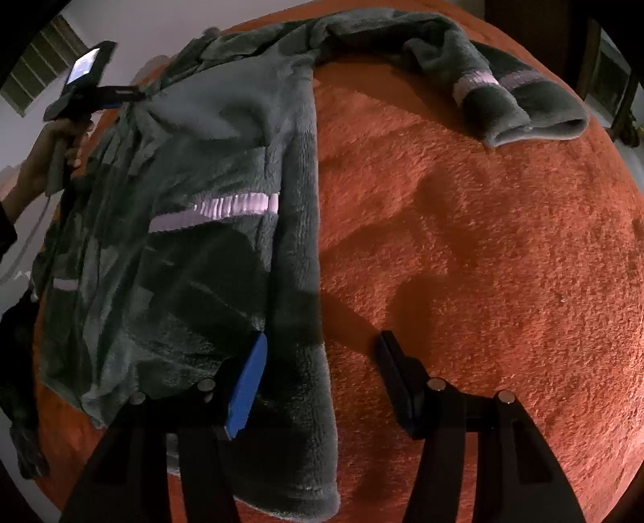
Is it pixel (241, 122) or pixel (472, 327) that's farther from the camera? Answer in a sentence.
Looking at pixel (241, 122) and pixel (472, 327), the one further back is pixel (241, 122).
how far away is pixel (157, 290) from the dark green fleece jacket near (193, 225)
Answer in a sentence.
The dark green fleece jacket near (193, 225) and pixel (157, 290) sit about 51 millimetres from each other.
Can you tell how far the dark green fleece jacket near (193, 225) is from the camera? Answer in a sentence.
The dark green fleece jacket near (193, 225) sits 150 millimetres from the camera.
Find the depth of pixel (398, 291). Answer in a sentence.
Seen from the camera, pixel (398, 291) lies at a depth of 149 millimetres.
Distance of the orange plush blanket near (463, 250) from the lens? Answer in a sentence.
In this image, the depth of the orange plush blanket near (463, 250) is roughly 145 millimetres.
